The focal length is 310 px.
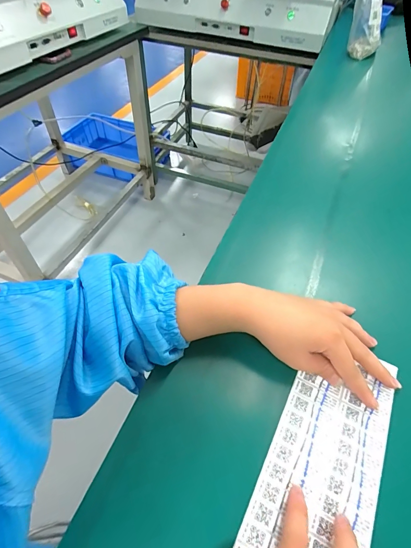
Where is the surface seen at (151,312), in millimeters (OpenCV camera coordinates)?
(-45, 31, 266)

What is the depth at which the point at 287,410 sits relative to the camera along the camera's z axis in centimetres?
27.8

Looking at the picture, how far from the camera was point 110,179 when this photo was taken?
1.685 metres

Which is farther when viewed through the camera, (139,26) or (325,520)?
(139,26)

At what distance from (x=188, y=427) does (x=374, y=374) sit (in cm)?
17.1

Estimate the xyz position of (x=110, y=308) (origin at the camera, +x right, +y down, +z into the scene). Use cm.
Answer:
(-8.2, 2.8, 27.5)

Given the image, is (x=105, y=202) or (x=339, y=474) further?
(x=105, y=202)

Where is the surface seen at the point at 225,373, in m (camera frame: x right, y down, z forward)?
(0.019, 0.091, 0.297)

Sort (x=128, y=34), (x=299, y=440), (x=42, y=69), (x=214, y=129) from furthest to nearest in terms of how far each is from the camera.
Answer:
(x=214, y=129)
(x=128, y=34)
(x=42, y=69)
(x=299, y=440)

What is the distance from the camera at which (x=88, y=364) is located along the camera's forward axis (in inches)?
10.94

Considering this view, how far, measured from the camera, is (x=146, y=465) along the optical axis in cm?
25.5

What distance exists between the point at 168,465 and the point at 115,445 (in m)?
0.044

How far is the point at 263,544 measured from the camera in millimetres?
227

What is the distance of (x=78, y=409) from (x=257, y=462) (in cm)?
16.0

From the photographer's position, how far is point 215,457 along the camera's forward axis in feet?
0.854

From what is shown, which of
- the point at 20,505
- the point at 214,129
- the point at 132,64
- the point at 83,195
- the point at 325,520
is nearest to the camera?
the point at 20,505

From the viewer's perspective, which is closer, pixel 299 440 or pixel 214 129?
pixel 299 440

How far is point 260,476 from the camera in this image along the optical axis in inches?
9.86

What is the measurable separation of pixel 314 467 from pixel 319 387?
0.205 ft

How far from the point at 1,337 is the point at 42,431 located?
83mm

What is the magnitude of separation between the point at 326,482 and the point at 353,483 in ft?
0.068

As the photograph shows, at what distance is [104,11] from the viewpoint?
0.870 meters

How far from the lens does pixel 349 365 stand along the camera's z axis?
268 millimetres
